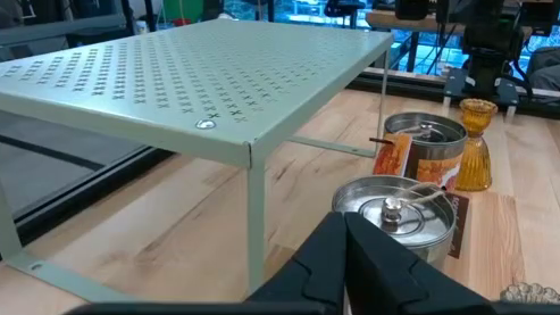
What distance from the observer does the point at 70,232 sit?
34.5cm

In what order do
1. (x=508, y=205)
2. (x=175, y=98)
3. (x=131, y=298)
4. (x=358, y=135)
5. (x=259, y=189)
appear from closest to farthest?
(x=259, y=189) < (x=175, y=98) < (x=131, y=298) < (x=508, y=205) < (x=358, y=135)

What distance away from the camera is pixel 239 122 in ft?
0.572

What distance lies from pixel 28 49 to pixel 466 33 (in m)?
3.021

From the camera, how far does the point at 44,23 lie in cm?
290.9

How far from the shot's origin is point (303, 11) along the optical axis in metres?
3.648

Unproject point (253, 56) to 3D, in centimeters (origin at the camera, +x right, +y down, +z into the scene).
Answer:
(-2.0, -8.1, 30.1)

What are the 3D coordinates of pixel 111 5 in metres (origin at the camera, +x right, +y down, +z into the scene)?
(-1.353, -1.232, 3.118)

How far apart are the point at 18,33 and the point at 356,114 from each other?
287.1 cm

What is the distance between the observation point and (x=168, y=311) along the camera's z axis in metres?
0.036

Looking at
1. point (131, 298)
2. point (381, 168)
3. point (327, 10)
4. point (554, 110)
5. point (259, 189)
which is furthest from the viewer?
point (327, 10)

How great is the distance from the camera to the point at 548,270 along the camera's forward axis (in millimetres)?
286

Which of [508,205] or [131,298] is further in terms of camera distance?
[508,205]

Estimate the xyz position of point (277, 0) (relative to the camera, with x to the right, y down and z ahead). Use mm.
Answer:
(-14, -1563, 3717)

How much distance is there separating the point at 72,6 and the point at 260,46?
3262 millimetres

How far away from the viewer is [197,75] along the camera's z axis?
249 millimetres

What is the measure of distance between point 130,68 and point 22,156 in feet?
8.536

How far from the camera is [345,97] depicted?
0.680 metres

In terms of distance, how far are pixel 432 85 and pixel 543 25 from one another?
0.305m

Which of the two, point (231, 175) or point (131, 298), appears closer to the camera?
point (131, 298)

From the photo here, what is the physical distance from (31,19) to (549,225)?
343.6 cm

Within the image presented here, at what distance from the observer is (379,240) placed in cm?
8.2

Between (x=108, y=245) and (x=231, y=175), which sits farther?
(x=231, y=175)
